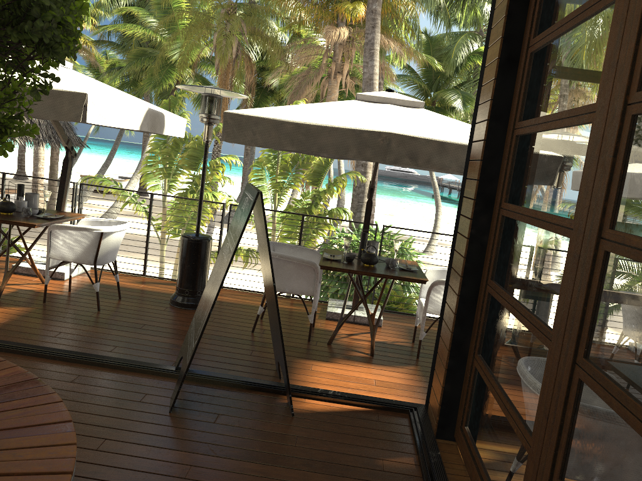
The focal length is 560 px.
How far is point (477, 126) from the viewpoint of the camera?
3477 millimetres

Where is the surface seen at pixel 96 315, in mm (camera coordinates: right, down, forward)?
(-1982, 762, 4916)

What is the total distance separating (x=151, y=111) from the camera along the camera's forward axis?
5.22 metres

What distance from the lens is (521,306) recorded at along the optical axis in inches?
103

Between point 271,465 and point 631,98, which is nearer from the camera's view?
point 631,98

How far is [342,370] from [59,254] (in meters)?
2.75

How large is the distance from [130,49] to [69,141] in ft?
94.1

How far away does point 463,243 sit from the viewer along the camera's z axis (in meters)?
3.42

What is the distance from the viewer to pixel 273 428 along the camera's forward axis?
3.33 metres

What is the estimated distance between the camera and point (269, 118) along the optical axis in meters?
3.92

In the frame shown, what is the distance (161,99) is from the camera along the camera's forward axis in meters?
33.6

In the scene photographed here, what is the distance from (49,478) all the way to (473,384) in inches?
91.7

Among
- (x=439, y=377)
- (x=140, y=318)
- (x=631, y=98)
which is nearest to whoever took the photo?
(x=631, y=98)

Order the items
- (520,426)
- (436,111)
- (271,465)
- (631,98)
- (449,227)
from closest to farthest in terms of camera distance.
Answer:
1. (631,98)
2. (520,426)
3. (271,465)
4. (436,111)
5. (449,227)

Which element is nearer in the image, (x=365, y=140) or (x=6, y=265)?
(x=365, y=140)

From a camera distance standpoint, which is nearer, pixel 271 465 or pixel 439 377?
pixel 271 465

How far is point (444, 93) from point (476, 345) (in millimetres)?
28249

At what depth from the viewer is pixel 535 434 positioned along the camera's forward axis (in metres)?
2.20

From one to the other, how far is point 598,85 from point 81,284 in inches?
208

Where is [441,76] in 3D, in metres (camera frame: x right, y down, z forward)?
(6.95, -8.91, 32.17)

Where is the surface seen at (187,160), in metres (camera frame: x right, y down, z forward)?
(-2.58, -1.33, 10.70)

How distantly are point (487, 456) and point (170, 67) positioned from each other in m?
27.2

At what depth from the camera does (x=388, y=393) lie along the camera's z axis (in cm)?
408
